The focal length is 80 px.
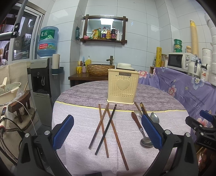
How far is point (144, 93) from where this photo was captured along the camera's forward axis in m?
0.545

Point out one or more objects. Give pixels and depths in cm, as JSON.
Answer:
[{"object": "dark chopstick", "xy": [106, 129], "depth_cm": 22.9}, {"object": "round table", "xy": [80, 122], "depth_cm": 25.2}]

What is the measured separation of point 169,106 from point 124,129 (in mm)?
313

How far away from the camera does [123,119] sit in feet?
0.938

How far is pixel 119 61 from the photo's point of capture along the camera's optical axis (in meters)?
1.385

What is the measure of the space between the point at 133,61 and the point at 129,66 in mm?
533

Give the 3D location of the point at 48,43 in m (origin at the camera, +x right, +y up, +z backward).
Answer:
(-0.679, 0.513, -0.680)

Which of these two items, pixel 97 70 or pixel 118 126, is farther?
pixel 97 70

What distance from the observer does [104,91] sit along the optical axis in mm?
538

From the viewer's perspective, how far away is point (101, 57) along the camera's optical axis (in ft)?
4.436

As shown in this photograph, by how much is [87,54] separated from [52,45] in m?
0.661

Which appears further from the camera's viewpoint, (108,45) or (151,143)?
(108,45)

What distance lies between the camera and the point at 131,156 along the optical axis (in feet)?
0.467

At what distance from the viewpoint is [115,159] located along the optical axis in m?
0.135

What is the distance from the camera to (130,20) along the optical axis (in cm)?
113.5

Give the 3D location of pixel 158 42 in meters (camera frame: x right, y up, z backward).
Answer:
(0.996, 0.911, -1.258)

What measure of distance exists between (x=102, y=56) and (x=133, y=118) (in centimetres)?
125.4

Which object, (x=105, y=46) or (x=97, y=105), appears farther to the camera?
(x=105, y=46)
